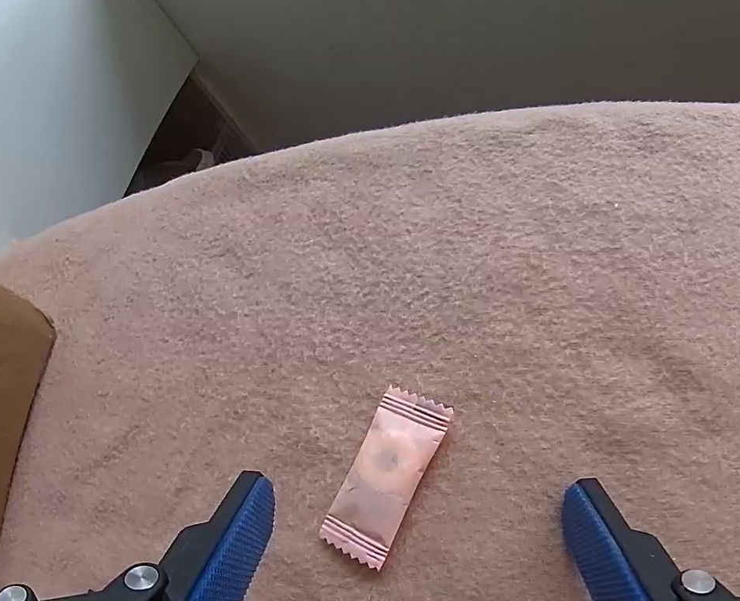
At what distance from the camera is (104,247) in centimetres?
24.1

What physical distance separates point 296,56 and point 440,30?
20.6 cm

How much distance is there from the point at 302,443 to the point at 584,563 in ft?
0.293

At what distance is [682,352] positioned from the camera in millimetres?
113

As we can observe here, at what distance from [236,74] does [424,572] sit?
733 millimetres

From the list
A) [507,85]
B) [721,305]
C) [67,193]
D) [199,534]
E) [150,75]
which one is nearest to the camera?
[199,534]

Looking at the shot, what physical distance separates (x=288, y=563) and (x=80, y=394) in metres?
0.138

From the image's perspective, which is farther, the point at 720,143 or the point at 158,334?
the point at 158,334

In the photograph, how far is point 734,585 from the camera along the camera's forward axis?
0.079 meters

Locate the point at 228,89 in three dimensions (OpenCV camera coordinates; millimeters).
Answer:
(-228, -338, 695)

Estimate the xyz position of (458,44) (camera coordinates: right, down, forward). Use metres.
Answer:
(0.109, -0.347, 0.575)

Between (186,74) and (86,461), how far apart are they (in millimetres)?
625

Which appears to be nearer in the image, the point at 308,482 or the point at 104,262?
the point at 308,482

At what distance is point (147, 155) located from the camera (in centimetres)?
72.3

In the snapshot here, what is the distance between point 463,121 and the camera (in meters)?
0.181

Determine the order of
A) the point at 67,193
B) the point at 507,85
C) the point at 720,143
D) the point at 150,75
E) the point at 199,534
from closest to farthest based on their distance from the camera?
1. the point at 199,534
2. the point at 720,143
3. the point at 67,193
4. the point at 150,75
5. the point at 507,85

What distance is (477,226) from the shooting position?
0.156 metres

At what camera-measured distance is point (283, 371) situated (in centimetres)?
15.7

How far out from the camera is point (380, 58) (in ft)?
2.024

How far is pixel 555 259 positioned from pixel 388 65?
0.585 meters

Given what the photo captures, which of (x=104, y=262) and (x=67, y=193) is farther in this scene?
(x=67, y=193)

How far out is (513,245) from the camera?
0.484 feet

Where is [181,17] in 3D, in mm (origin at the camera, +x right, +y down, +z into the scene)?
(-277, -413, 572)
